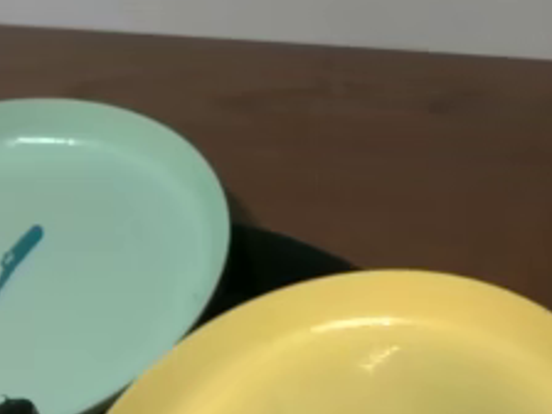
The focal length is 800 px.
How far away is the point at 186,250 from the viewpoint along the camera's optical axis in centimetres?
35.4

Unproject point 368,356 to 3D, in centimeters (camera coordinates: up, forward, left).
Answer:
(-5.6, 30.3, -3.6)

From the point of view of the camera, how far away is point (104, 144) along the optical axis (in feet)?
1.324

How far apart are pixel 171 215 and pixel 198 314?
69 millimetres

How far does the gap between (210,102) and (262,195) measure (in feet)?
0.379

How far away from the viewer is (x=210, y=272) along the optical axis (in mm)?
332

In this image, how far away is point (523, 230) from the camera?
1.331ft

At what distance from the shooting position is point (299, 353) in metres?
0.307

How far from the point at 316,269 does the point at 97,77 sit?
11.08 inches

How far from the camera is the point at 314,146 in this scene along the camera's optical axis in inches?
19.04

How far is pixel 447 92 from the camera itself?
53.9 cm

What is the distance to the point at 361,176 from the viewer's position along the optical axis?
1.494 ft

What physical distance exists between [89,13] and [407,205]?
1.088ft

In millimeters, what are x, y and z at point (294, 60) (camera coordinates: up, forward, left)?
(107, 586, -15)

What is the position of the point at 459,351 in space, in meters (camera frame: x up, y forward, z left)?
(-0.054, 0.294, -0.069)

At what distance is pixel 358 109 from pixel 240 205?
0.426 feet

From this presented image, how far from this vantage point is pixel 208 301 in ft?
1.047
